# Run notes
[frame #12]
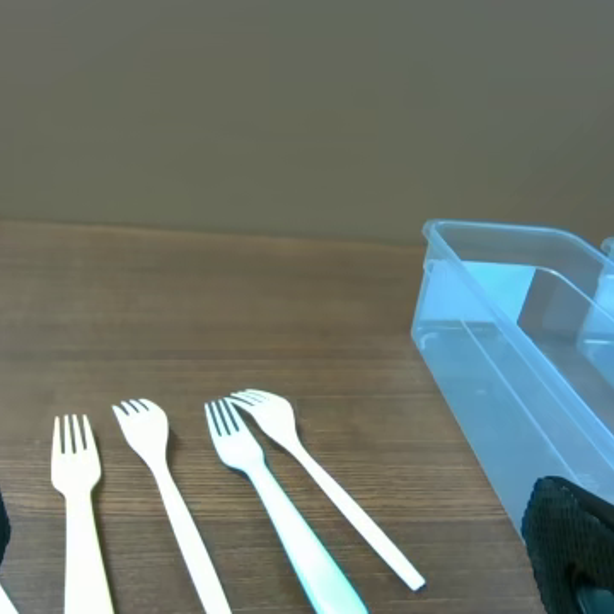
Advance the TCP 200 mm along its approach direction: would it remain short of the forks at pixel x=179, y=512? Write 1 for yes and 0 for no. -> 0
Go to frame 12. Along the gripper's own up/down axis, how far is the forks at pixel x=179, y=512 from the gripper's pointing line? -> 153 mm down
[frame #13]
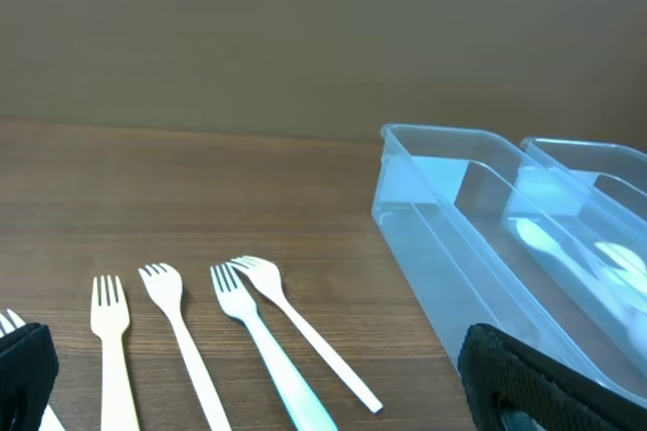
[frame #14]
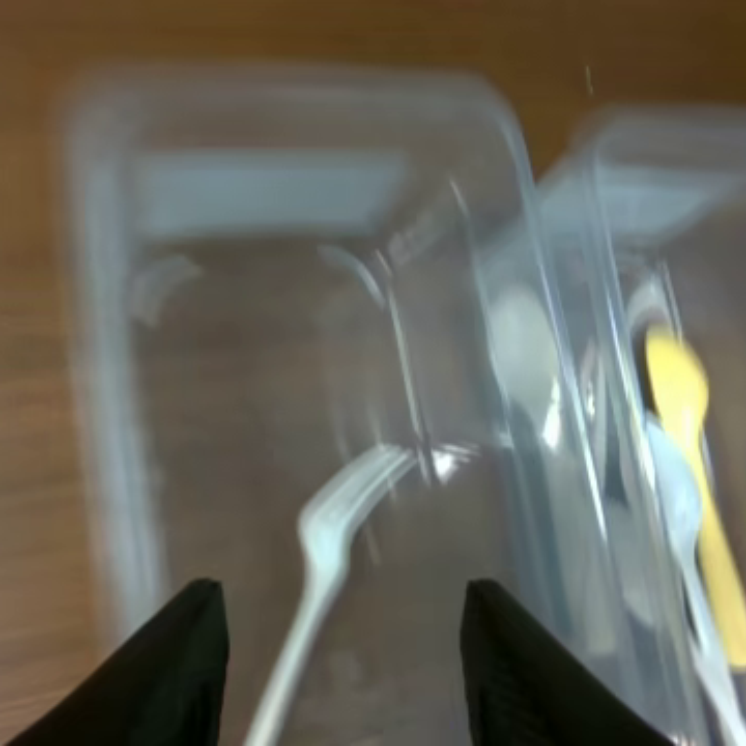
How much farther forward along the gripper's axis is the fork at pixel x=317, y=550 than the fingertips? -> 137 mm
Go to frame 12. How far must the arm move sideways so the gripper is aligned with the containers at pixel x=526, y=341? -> 137 mm to the right
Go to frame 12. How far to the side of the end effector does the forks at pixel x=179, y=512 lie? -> 48 mm to the left
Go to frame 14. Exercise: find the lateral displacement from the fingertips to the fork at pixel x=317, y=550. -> 13 mm to the left
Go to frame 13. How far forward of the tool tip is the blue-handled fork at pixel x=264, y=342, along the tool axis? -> 157 mm
